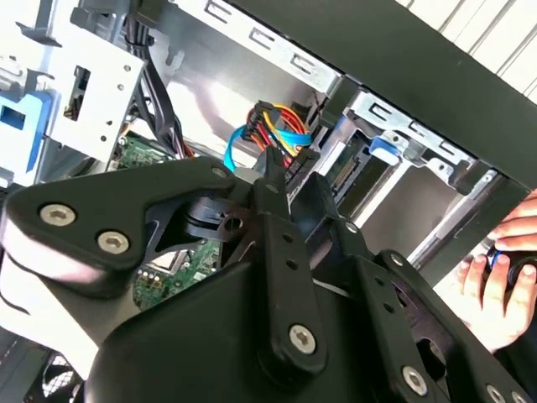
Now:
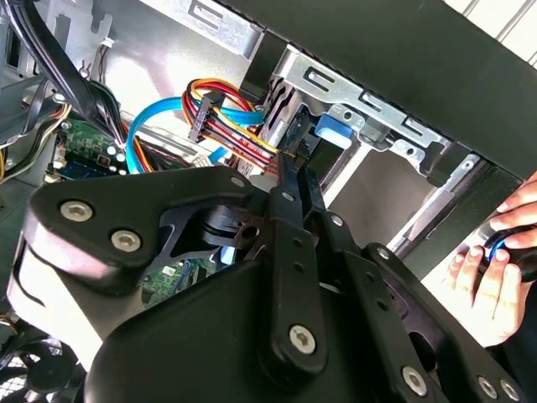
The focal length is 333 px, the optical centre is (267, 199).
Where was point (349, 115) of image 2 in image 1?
[397, 138]
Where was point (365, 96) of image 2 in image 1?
[413, 125]
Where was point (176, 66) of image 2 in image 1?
[223, 92]
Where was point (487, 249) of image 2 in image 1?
[490, 258]
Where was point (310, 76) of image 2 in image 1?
[374, 110]
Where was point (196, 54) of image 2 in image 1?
[241, 83]
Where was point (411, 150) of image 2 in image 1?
[442, 166]
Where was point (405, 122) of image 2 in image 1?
[442, 145]
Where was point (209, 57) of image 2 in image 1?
[252, 85]
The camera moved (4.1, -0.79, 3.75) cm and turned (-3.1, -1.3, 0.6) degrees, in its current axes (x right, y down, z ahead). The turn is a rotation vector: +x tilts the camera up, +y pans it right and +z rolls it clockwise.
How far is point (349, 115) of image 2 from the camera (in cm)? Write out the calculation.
Same point in image 1: (397, 138)
Lens distortion: small
Corrected for the turn = (397, 138) rotated by (3.1, 1.3, -0.6) degrees = (407, 117)
Shift in x = 407 − 349 = 58 px
Pixels from centre = 407 − 267 = 140 px
Depth = (focal length × move right − pixels from centre × move ahead) / shift = (333 × 4.1 − 140 × 3.75) / 58 = (1365.3 − 525) / 58 = 840.3 / 58 = 14.5 cm
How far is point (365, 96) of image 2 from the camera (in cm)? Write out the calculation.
Same point in image 1: (413, 125)
Lens distortion: small
Corrected for the turn = (413, 125) rotated by (3.1, 1.3, -0.6) degrees = (423, 103)
Shift in x = 423 − 365 = 58 px
Pixels from centre = 423 − 267 = 156 px
Depth = (focal length × move right − pixels from centre × move ahead) / shift = (333 × 4.1 − 156 × 3.75) / 58 = (1365.3 − 585) / 58 = 780.3 / 58 = 13.5 cm
